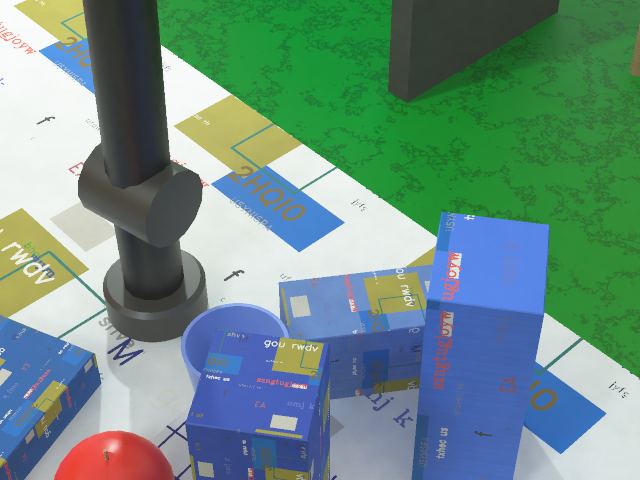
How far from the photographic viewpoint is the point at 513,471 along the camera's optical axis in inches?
32.37

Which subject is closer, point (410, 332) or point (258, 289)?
point (410, 332)

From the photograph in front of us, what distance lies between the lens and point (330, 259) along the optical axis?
1018 mm

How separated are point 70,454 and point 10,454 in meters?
0.062

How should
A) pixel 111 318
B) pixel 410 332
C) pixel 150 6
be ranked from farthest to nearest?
pixel 111 318 > pixel 410 332 > pixel 150 6

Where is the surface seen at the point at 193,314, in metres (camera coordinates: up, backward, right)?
(-0.060, -0.947, -0.102)

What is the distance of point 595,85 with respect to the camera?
2.273 meters

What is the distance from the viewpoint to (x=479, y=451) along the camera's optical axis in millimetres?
813

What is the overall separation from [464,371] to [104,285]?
13.16 inches

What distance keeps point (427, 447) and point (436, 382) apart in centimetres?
7.2

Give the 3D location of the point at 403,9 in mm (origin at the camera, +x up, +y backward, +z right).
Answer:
(412, -2104, 149)

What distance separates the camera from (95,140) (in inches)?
44.70

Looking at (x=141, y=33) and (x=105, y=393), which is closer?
(x=141, y=33)

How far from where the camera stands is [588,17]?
244.0cm

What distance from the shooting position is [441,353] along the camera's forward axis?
29.51 inches

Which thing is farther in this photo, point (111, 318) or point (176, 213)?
point (111, 318)

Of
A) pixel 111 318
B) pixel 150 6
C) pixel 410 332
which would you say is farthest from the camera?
pixel 111 318

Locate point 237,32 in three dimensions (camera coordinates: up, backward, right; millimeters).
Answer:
(425, -2408, -169)

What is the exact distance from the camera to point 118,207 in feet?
2.826

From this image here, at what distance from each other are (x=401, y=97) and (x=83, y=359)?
56.42 inches

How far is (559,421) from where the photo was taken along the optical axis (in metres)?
0.893

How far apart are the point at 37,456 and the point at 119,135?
0.245 m

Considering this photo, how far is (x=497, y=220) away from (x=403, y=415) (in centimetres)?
20.3
